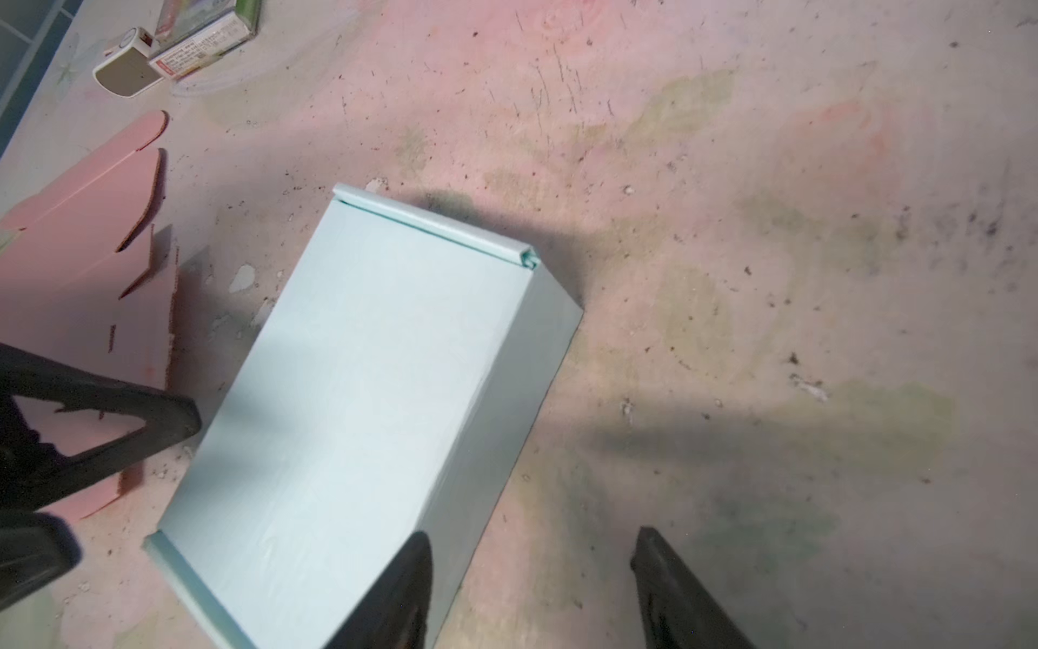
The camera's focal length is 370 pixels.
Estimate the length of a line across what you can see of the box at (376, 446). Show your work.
Actual span ~ 11.4 cm
Opposite edges: (233, 382), (496, 501)
Span in pixels = sqrt((496 - 233)**2 + (501 - 382)**2) = 289 px
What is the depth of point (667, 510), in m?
0.127
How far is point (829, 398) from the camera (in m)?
0.121
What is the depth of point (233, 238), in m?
0.243
